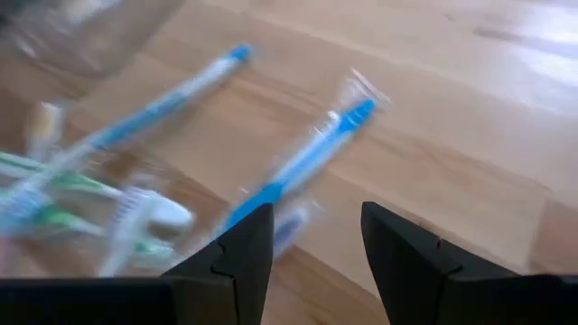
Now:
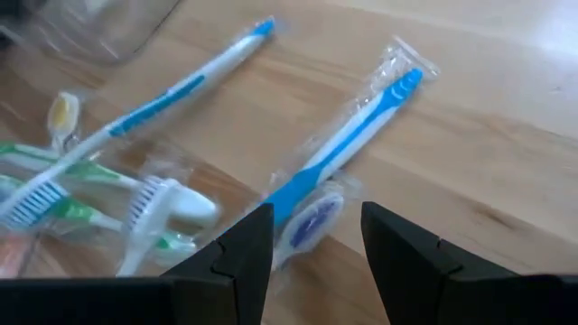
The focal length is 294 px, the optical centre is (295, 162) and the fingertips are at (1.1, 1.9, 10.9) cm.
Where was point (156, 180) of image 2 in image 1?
[137, 190]
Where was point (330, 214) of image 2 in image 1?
[294, 224]
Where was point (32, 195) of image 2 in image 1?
[17, 201]
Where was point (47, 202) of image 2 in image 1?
[32, 208]
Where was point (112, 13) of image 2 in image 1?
[94, 28]
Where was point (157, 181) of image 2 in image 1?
[138, 191]
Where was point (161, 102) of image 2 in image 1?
[144, 118]
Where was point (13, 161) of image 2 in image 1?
out of view
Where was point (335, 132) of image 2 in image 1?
[299, 151]
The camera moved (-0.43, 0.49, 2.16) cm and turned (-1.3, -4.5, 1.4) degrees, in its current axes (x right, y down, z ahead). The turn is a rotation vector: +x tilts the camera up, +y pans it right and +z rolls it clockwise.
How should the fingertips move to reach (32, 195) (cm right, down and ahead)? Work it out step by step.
Match in image 1: (17, 201)
Lens distortion: small
With the camera's turn undone = (17, 201) rotated by (1.3, 4.5, -1.4) degrees = (59, 198)
Shift in x = 59 - 32 = 27 px
Pixels from centre = 59 - 295 = -236 px
Depth = (focal length * move right - pixels from centre * move ahead) / shift = (294 * (-0.43) - (-236) * 2.16) / 27 = (-126.42 - (-509.76)) / 27 = 383.34 / 27 = 14.2 cm
Right of the camera ≈ -12.9 cm
Down from the camera ≈ 1.6 cm
From the fingertips = (right, down, depth) - fingertips = (-12.9, 1.6, 14.2) - (1.1, 1.9, 10.9) = (-14.0, -0.3, 3.3) cm
If I closed now, would that point be between the fingertips? no
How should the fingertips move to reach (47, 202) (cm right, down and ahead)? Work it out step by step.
Match in image 1: (32, 208)
Lens distortion: small
With the camera's turn undone = (32, 208) rotated by (1.3, 4.5, -1.4) degrees = (73, 204)
Shift in x = 73 - 47 = 26 px
Pixels from centre = 73 - 295 = -222 px
Depth = (focal length * move right - pixels from centre * move ahead) / shift = (294 * (-0.43) - (-222) * 2.16) / 26 = (-126.42 - (-479.52)) / 26 = 353.1 / 26 = 13.6 cm
Right of the camera = (x - centre x) * depth / focal length = (47 - 295) * 13.6 / 294 = -11.5 cm
Down from the camera = (y - centre y) * depth / focal length = (202 - 162) * 13.6 / 294 = 1.9 cm
From the fingertips = (right, down, depth) - fingertips = (-11.5, 1.9, 13.6) - (1.1, 1.9, 10.9) = (-12.6, 0.0, 2.7) cm
If I closed now, would that point be between the fingertips? no
